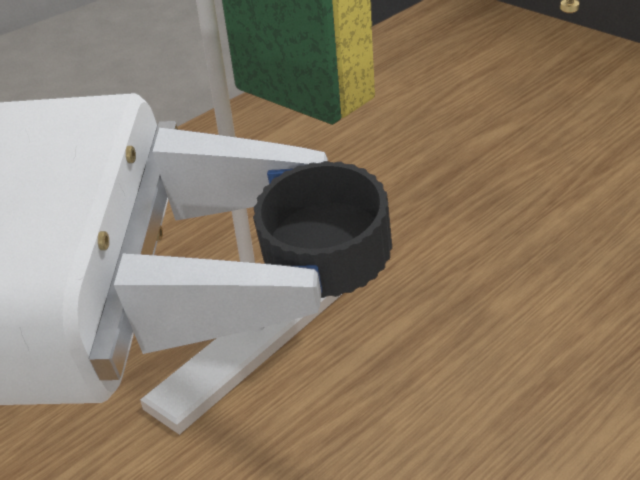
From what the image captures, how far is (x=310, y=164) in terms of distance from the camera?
0.837ft

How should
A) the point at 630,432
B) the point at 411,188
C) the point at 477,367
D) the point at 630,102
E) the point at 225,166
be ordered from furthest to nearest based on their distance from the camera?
the point at 630,102
the point at 411,188
the point at 477,367
the point at 630,432
the point at 225,166

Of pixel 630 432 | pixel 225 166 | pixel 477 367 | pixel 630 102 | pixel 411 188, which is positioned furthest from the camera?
pixel 630 102

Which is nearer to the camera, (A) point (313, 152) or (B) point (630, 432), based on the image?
(A) point (313, 152)

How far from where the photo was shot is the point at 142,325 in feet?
0.770

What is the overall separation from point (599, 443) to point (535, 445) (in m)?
0.033

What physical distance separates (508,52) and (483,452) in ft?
1.479

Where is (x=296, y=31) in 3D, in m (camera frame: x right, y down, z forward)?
(-0.010, -0.088, 0.384)

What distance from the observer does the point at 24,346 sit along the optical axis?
0.217 metres

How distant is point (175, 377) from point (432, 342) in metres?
0.150

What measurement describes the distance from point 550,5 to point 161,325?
0.718m

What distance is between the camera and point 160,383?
0.512 meters

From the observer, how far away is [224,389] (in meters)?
0.510

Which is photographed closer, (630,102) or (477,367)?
(477,367)

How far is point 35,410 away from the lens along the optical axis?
0.517m

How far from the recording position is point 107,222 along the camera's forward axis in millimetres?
238

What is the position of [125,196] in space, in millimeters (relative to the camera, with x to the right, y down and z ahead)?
(-54, -12, 253)

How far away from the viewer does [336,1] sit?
370 millimetres

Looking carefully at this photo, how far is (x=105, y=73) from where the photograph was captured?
2.329 metres

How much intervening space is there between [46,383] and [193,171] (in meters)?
0.074

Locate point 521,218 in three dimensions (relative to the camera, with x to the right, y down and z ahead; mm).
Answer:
(138, -15, 622)

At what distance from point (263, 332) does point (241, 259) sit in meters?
0.055
